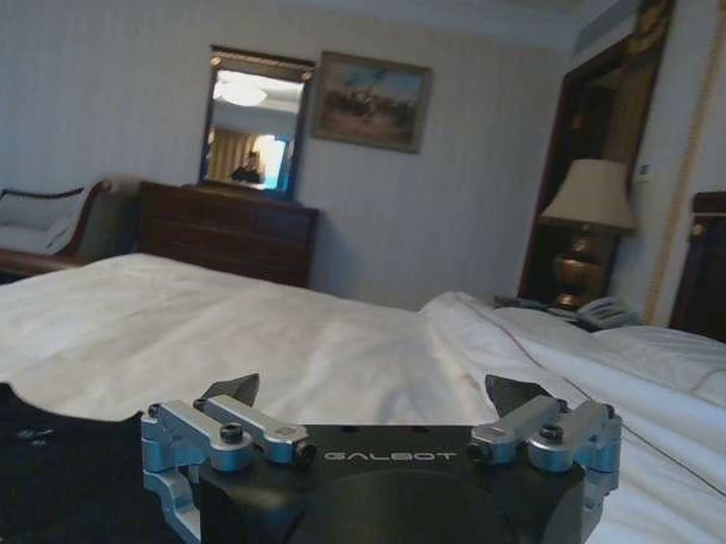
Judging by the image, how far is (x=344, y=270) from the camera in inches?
142.76

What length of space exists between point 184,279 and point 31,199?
277.8cm

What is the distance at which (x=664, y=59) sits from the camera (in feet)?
7.597

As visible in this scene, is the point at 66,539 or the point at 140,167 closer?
the point at 66,539

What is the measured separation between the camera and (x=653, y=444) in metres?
0.605

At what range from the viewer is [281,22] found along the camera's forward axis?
3.361 m

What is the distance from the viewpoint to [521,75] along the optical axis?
11.362 feet

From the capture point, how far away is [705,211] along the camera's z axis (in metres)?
1.787

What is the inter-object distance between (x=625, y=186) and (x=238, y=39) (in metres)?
2.697

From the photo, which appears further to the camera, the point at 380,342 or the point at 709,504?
the point at 380,342

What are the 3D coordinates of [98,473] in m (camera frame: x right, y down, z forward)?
(-0.262, 0.200, 0.461)

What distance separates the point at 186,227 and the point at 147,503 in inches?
111.16

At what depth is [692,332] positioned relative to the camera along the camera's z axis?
1785mm

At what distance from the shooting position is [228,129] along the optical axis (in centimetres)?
342.4

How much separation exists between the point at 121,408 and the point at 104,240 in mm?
2835

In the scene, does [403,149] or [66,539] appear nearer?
[66,539]

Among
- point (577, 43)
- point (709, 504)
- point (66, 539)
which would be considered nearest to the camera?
point (66, 539)

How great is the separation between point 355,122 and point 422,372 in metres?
2.828

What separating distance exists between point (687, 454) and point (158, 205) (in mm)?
3050

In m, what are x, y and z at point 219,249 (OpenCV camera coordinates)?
(-0.932, -0.145, 3.070)

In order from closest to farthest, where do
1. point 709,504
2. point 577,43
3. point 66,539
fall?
1. point 66,539
2. point 709,504
3. point 577,43

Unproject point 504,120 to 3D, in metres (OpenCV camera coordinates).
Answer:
(1.029, -1.107, 3.504)

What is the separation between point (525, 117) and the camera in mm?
3506
